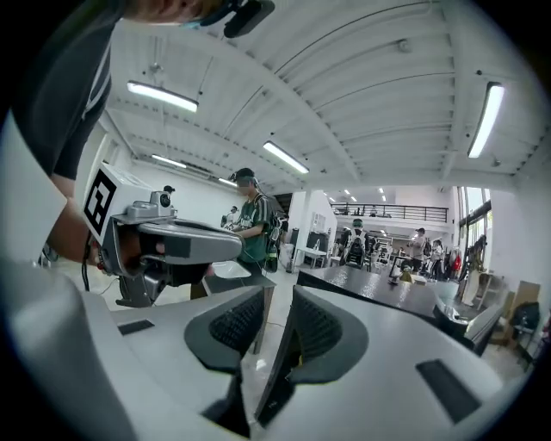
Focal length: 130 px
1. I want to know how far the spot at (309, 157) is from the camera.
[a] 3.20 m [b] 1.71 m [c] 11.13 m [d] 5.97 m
a
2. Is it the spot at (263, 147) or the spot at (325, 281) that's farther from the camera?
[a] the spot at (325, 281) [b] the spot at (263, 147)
b
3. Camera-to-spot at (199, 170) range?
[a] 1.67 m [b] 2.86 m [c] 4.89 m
c
